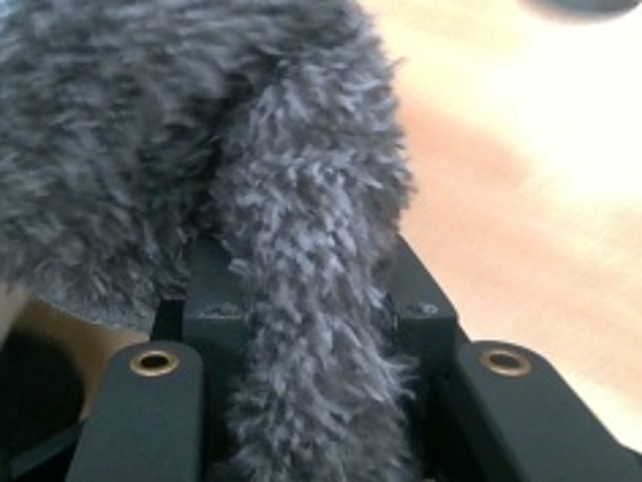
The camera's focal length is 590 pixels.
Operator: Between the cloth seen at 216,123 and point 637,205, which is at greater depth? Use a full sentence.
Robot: Between the cloth seen at 216,123 and point 637,205, the more distant from the lens is point 637,205.
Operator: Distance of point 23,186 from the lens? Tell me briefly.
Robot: The distance between the lens and point 23,186 is 9 centimeters.
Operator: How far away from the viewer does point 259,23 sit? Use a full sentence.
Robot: Seen from the camera, point 259,23 lies at a depth of 9 centimeters.
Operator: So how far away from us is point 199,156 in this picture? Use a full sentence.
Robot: By my estimate, point 199,156 is 9 centimeters from the camera.
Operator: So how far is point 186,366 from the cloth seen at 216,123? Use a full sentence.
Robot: The estimated distance from the cloth seen at 216,123 to point 186,366 is 4 centimeters.
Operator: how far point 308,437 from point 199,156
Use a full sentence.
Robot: Point 199,156 lies at a distance from point 308,437 of about 5 centimeters.
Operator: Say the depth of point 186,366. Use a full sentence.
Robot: Relative to the camera, point 186,366 sits at a depth of 7 centimeters.
